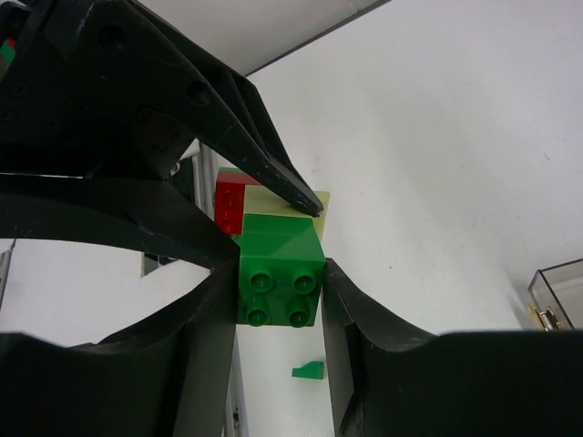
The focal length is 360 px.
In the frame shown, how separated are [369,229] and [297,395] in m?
0.215

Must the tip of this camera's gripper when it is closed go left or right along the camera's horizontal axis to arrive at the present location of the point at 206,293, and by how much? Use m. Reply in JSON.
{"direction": "left", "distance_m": 0.020}

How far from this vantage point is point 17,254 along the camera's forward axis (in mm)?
766

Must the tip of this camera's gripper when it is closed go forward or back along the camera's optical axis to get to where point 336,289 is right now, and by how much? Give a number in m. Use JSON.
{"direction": "back", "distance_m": 0.043}

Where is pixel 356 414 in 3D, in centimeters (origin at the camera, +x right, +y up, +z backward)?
(1.2, -3.7, -6.9)

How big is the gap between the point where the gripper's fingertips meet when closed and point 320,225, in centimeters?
4.5

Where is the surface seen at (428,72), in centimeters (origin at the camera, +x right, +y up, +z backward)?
(19.8, 21.8, -52.4)

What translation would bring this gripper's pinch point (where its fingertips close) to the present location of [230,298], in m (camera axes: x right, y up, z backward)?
(-0.016, -0.007, 0.026)

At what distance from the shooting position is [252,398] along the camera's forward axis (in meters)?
0.426

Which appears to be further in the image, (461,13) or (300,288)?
(461,13)

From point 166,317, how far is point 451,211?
402 mm

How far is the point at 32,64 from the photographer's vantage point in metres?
0.107

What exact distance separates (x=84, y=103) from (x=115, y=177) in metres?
0.048

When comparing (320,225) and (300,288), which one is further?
(320,225)

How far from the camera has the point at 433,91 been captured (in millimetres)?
506

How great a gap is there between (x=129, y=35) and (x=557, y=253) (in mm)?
416

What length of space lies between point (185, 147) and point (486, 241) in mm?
342

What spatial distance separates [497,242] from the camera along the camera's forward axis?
389 millimetres

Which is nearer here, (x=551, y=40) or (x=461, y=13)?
(x=551, y=40)

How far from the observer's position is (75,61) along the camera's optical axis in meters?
0.102

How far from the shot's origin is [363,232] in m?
0.460

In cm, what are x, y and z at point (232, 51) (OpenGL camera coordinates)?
(-12.5, 35.0, -73.9)

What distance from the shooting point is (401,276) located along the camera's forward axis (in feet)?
1.365

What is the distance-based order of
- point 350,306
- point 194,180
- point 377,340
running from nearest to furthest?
point 377,340
point 350,306
point 194,180

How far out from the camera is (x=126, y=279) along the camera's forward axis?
59.6 cm

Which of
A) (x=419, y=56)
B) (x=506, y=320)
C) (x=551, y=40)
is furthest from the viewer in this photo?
(x=419, y=56)

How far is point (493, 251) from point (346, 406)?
37.3cm
